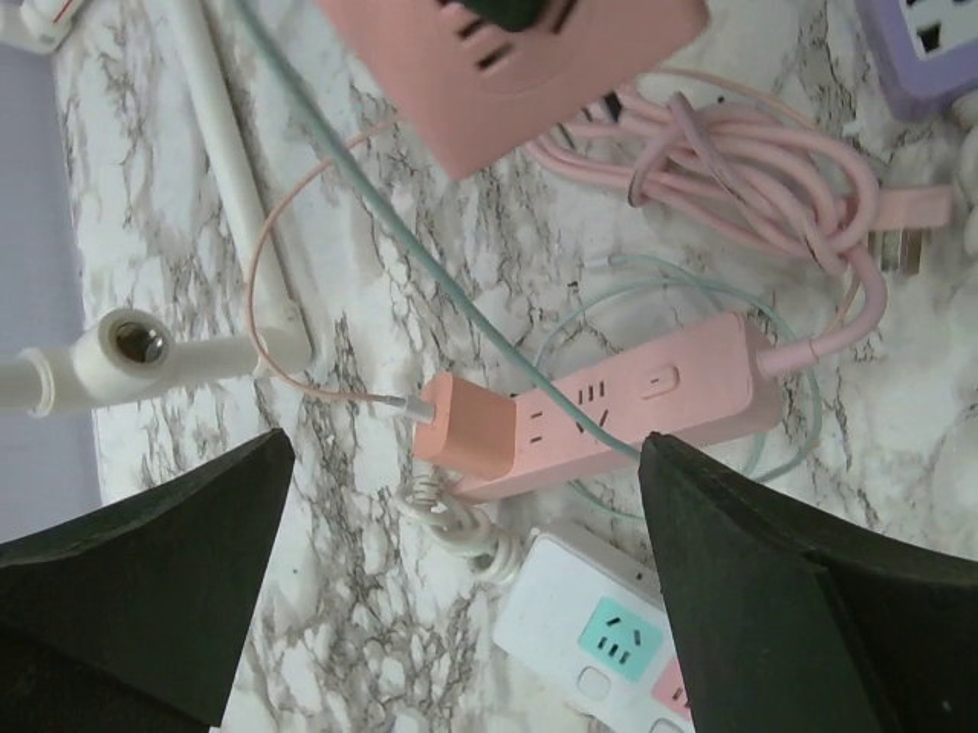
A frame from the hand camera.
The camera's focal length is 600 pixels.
> Does the claw lie to the right of the purple power strip at (922, 38) here? Answer yes or no.
No
> Should the gripper move right or left so that it ends up farther from the white power strip at (582, 619)?
Left
> To drag the purple power strip at (922, 38) across to the white power strip at (582, 619), does it go up or down in the image?
Down
